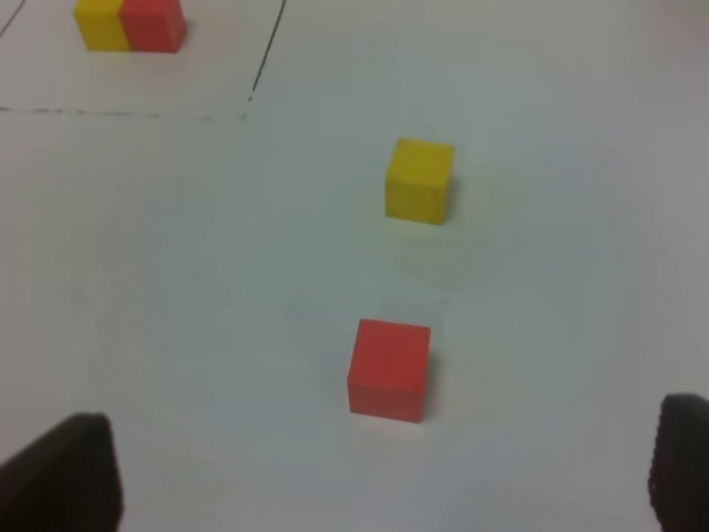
Depth check: is the yellow cube at (420,181) in front of the template at (129,24) from the camera's point of view? Write 1 for yes and 0 for no.

1

What's the range from the camera to the spot at (40,296)? Tell me briefly.

It's 437mm away.

how far away is the spot at (463,426) from the camera in this shot
Tell me briefly.

Roughly 372mm.

Depth to the red cube at (388,369), please. Tell me briefly.

Somewhere near 357mm.

In three-dimensional space, how far apart are the template at (129,24) and the yellow cube at (420,181)? Tell me briefly.

Looks like 308mm.

Find the depth of the spot at (664,183). Tell me briefly.

The depth is 485mm.

Distance from the spot at (40,296) to the red cube at (388,369)? Tell me briefly.

They're about 238mm apart.

Give the depth of the spot at (694,190) relative to the camera. Tell me briefly.

480mm or so.

